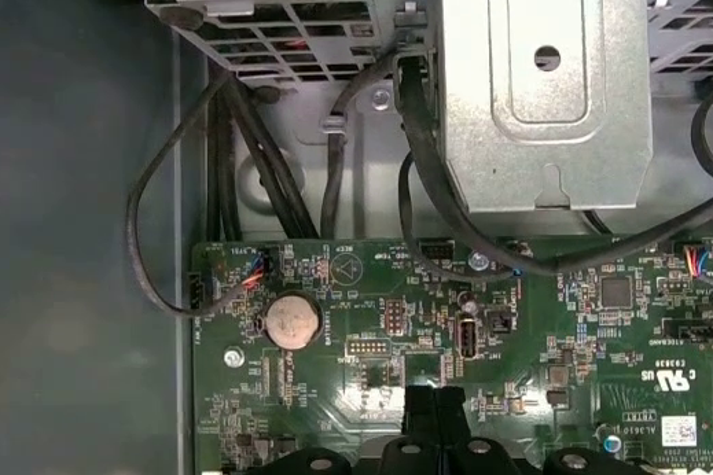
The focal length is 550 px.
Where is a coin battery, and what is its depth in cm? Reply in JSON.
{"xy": [293, 320], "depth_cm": 20.2}
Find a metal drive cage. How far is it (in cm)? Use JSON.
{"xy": [543, 43], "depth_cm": 12.7}
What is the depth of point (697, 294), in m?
0.205
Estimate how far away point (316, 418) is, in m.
0.207
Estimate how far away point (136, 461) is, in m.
0.172
